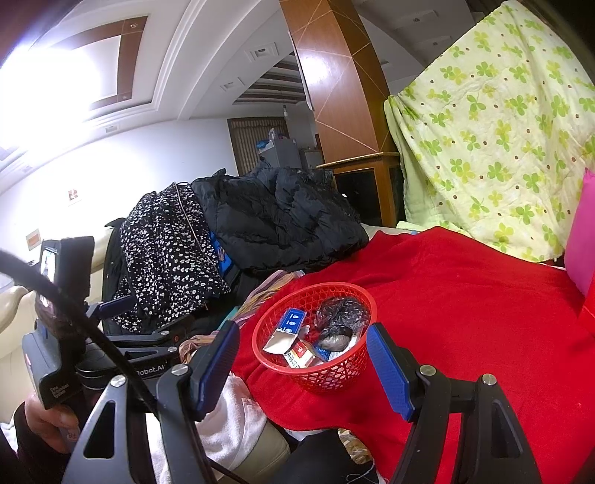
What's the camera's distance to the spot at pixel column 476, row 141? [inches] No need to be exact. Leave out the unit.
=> 29
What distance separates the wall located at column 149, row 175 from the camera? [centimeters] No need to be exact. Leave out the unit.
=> 326
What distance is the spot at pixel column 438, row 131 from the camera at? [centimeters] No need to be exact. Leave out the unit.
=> 87
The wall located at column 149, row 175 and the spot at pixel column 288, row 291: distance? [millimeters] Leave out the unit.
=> 4138
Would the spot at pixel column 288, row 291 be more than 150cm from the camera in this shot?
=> no
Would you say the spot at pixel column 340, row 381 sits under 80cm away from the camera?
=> yes
